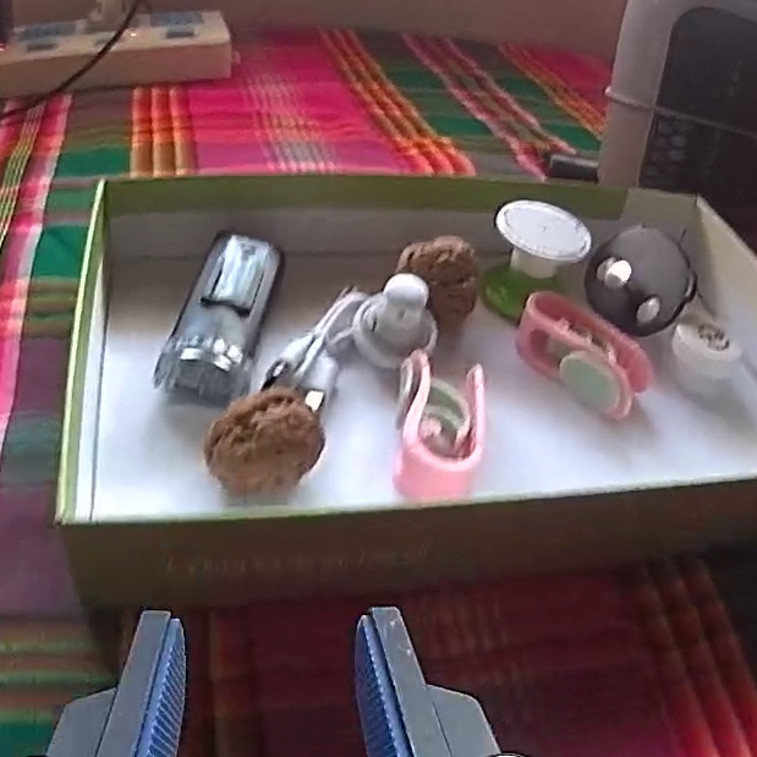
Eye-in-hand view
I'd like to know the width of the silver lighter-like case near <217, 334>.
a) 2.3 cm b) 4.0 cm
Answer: a)
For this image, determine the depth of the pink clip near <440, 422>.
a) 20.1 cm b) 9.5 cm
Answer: a)
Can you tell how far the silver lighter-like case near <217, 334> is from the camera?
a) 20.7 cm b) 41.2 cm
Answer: a)
